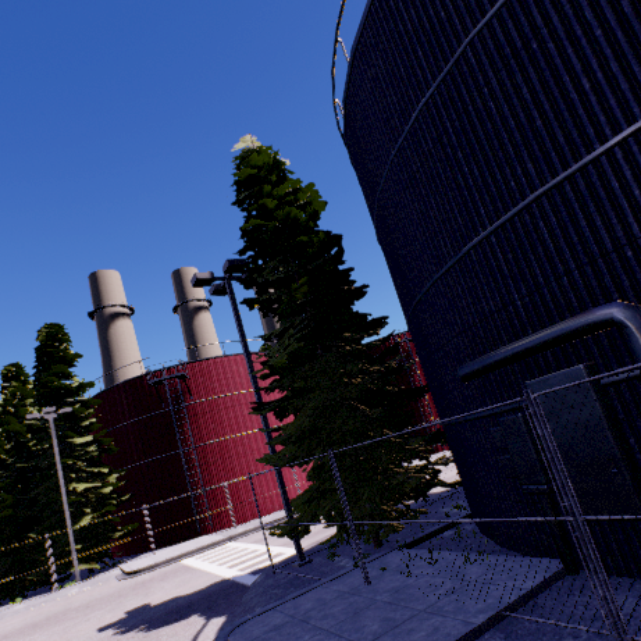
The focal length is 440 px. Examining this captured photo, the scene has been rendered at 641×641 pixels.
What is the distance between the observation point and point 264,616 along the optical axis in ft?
29.6

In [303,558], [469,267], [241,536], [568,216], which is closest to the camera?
[568,216]

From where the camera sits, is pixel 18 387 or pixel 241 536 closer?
pixel 241 536

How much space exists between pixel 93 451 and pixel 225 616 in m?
22.2

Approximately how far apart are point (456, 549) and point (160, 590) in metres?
12.1

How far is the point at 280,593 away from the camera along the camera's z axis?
11011 millimetres

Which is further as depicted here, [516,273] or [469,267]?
[469,267]

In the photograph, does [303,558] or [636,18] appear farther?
[303,558]

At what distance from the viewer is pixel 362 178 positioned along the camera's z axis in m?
13.7

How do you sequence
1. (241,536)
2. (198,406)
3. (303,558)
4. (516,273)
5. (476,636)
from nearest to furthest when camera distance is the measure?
(476,636) → (516,273) → (303,558) → (241,536) → (198,406)

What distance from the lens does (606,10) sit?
6.52m

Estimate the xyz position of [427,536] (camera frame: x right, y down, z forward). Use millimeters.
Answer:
(3009, 6061, 11924)

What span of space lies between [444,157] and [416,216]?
1.49 meters

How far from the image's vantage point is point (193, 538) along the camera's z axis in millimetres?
29130

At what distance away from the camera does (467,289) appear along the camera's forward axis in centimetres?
893

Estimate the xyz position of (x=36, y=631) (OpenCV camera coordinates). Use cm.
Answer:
(-1032, 1134, 1515)

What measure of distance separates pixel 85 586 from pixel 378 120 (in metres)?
26.0

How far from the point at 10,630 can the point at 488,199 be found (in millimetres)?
22972

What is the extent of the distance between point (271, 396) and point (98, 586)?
17.2 meters

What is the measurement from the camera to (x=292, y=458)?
1219 cm

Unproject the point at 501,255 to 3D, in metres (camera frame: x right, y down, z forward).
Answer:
(3.21, -1.12, 8.04)

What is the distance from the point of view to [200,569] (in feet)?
59.1

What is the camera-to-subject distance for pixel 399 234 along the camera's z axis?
11.4 meters
